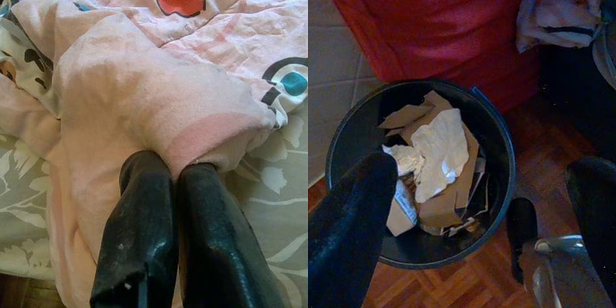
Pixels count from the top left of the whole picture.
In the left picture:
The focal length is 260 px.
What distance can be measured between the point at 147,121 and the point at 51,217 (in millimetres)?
122

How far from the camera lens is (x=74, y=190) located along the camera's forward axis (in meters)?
0.141

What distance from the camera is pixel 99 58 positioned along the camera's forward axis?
13.7cm

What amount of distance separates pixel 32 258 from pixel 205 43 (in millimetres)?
233

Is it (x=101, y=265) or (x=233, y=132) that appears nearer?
(x=101, y=265)

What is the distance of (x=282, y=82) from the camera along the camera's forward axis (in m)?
0.210

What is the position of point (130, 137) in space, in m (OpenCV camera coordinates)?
(-0.010, -0.007, 0.114)

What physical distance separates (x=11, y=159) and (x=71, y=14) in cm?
13.1

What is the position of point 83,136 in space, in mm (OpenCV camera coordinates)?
(-40, -10, 148)

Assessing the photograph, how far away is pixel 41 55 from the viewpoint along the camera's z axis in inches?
8.29

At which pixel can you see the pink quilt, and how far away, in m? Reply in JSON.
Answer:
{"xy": [163, 90], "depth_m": 0.099}

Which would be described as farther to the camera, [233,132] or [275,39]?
[275,39]

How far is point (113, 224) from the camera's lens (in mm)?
62

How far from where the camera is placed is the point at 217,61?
8.41 inches

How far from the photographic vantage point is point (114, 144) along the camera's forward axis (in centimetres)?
12.5

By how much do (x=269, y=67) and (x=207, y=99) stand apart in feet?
0.500

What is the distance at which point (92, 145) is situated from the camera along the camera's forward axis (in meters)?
0.140

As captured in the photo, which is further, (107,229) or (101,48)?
(101,48)
